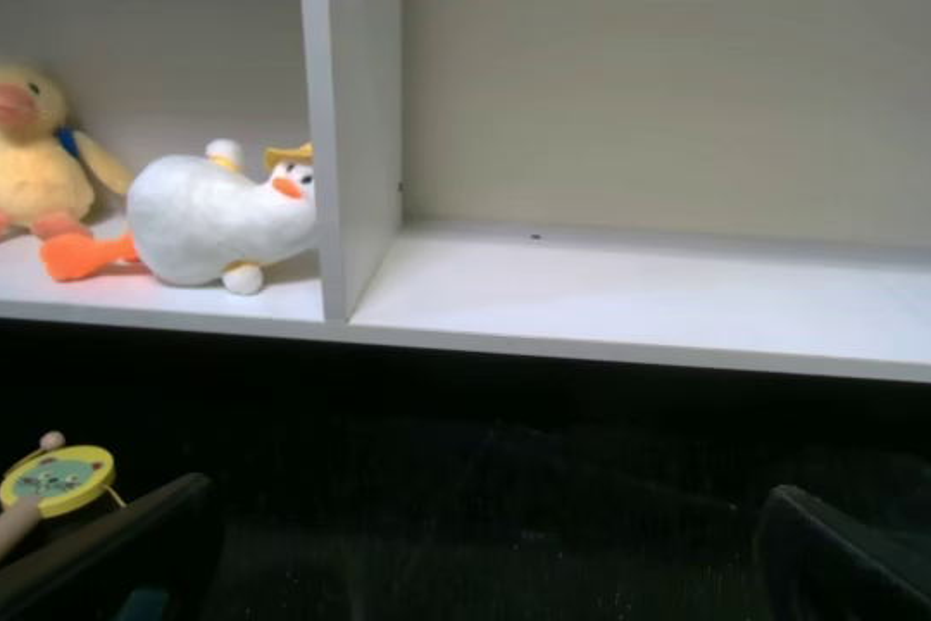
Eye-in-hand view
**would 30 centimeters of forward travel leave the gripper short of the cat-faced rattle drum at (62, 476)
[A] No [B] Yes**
[A] No

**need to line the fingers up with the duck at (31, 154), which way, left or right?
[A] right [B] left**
[B] left

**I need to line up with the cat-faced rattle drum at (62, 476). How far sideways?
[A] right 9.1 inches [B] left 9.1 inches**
[B] left 9.1 inches

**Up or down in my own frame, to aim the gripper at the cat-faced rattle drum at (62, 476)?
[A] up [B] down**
[B] down

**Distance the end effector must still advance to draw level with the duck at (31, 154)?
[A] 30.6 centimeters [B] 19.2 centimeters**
[A] 30.6 centimeters

